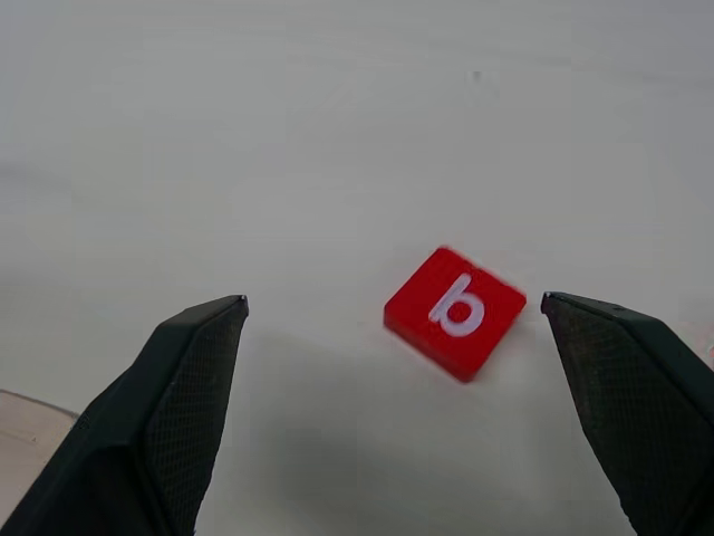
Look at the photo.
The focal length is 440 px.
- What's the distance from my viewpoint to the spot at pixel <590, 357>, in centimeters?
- approximately 8.4 centimeters
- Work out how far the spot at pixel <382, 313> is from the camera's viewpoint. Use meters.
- approximately 0.142 meters
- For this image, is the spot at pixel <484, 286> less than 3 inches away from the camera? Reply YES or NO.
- NO
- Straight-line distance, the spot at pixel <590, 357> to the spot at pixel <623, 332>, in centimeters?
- approximately 1.2 centimeters
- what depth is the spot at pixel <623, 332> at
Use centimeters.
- approximately 7.3 centimeters
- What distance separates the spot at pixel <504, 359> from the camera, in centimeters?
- approximately 13.5 centimeters
